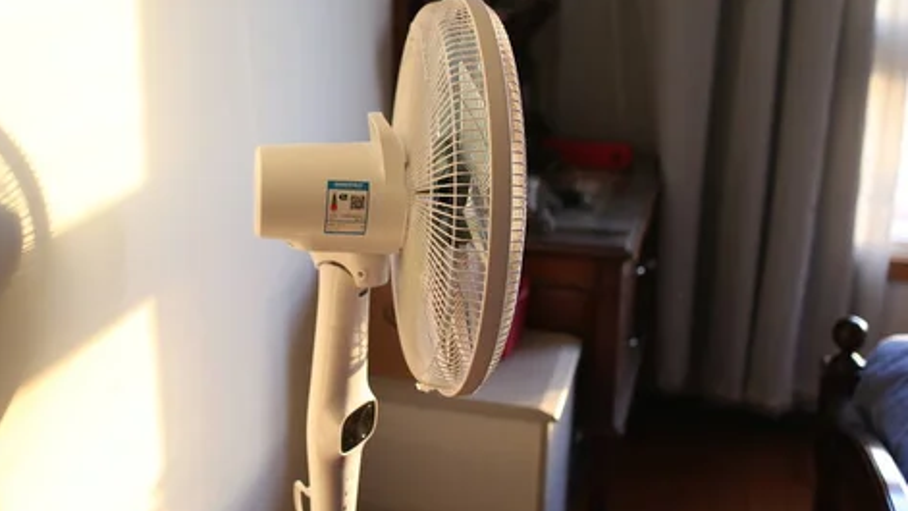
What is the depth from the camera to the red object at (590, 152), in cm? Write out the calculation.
Edges: (548, 148), (634, 153)
Actual size across the line of sight: about 20.5 cm
Size in pixels = sqrt((634 - 548)^2 + (153 - 148)^2) = 86 px
Focal length: about 1080 px
Distance = focal length * actual size / size in pixels = 1080 * 20.5 / 86 = 257.4 cm
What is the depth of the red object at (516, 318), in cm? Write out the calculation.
Edges: (527, 278), (507, 356)
Actual size across the line of sight: about 14.3 cm
Size in pixels = sqrt((527 - 507)^2 + (356 - 278)^2) = 81 px
Distance = focal length * actual size / size in pixels = 1080 * 14.3 / 81 = 190.7 cm
